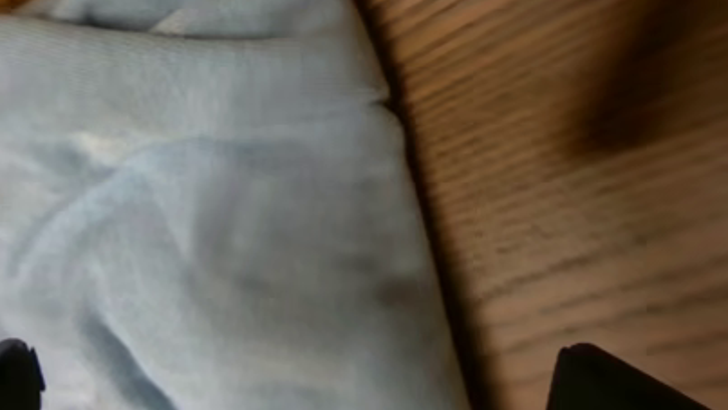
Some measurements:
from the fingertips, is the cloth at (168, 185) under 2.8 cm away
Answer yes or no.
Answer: No.
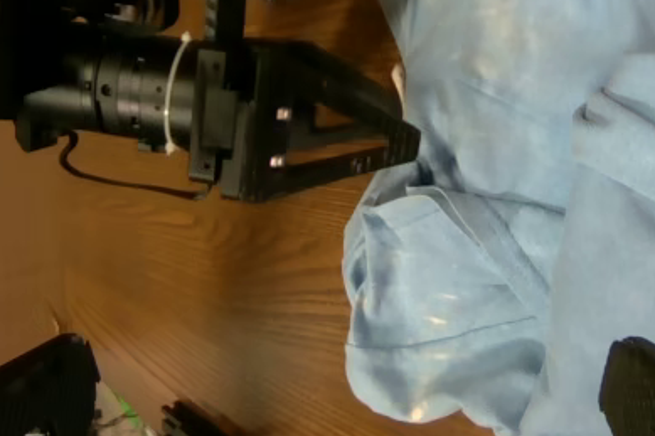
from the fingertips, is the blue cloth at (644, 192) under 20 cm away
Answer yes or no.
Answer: Yes.
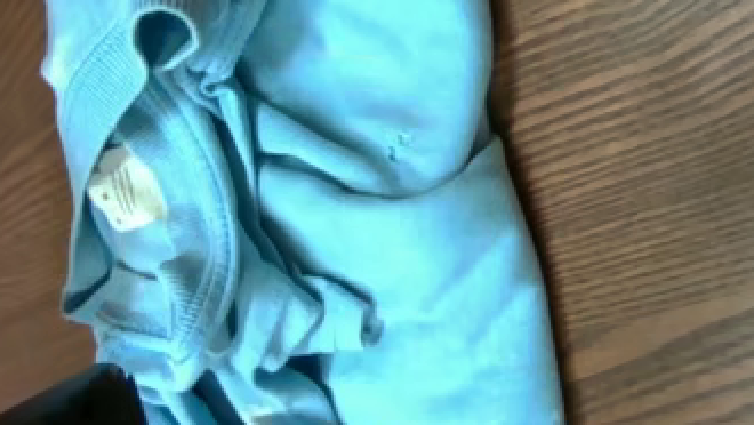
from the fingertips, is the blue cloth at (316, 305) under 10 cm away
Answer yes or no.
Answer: No.
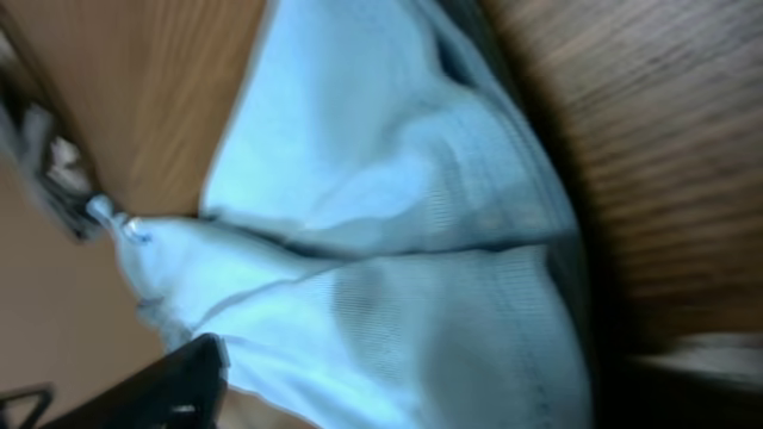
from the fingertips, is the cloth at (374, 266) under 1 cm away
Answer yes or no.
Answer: No.
